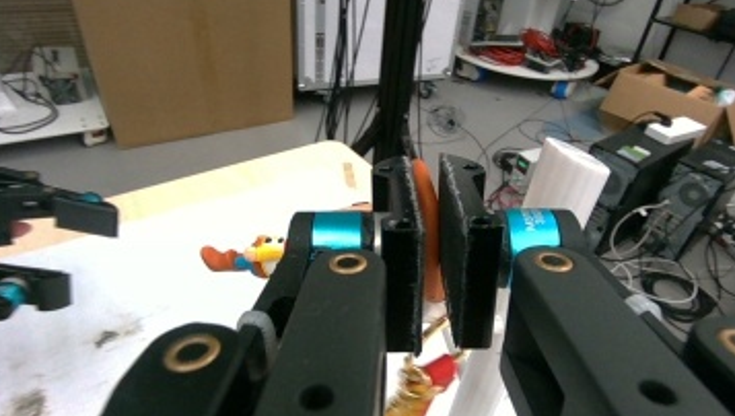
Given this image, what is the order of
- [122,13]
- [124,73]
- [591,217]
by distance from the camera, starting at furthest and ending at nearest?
[124,73]
[122,13]
[591,217]

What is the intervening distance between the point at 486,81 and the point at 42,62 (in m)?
2.291

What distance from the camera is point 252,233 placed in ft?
1.582

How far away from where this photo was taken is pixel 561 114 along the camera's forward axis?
2486mm

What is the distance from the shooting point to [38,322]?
1.233 ft

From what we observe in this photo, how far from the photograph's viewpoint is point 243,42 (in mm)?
1839

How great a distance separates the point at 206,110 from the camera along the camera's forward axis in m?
1.915

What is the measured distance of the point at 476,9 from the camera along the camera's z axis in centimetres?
272.6

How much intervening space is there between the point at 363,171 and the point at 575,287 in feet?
1.816

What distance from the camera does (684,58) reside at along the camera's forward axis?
8.590 ft

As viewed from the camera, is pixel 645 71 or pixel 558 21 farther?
pixel 558 21

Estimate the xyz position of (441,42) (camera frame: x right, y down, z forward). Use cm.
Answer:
(41.9, -93.1, 251.9)

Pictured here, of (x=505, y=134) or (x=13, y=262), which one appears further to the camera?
(x=505, y=134)

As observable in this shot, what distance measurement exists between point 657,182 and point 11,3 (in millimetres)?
2451

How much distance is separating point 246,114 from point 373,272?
2056 millimetres

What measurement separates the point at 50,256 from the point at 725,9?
3.000 metres

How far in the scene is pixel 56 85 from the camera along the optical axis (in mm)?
1829

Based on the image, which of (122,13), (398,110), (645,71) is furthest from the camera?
(645,71)

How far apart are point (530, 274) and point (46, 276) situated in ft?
0.886

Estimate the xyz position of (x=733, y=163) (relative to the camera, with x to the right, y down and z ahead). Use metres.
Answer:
(1.159, -0.141, 1.355)

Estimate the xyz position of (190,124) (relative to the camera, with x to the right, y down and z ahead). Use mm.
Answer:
(-738, -348, 1915)

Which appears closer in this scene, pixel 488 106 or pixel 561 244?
pixel 561 244

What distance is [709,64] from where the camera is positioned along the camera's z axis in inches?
98.85
